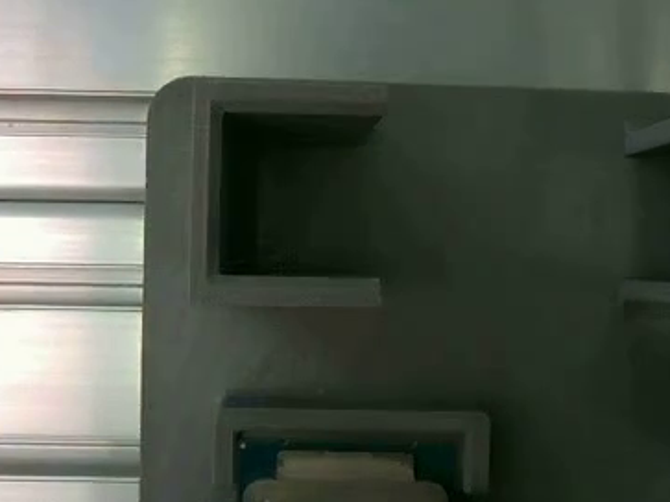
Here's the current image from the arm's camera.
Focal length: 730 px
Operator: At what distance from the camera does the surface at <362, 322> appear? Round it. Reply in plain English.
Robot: The depth is 16 cm.
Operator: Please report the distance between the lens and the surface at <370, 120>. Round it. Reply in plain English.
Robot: I'd estimate 14 cm.
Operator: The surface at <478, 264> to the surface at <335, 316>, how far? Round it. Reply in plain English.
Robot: It comes to 3 cm.
